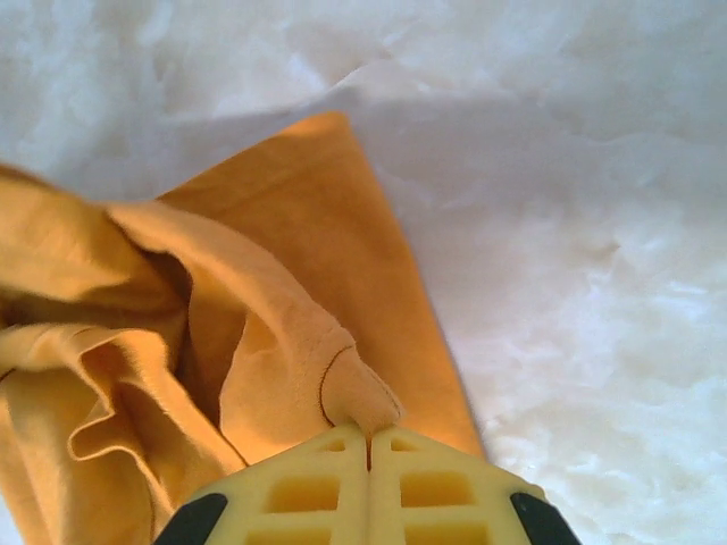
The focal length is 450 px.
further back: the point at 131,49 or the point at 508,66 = point at 131,49
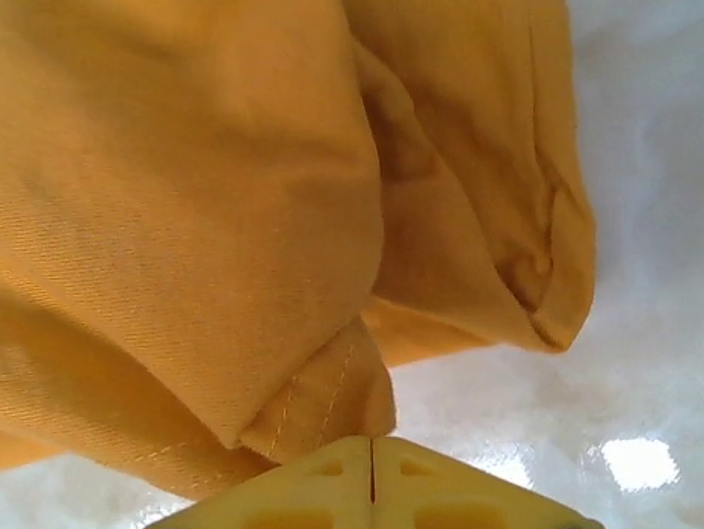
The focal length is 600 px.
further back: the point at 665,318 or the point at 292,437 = point at 665,318
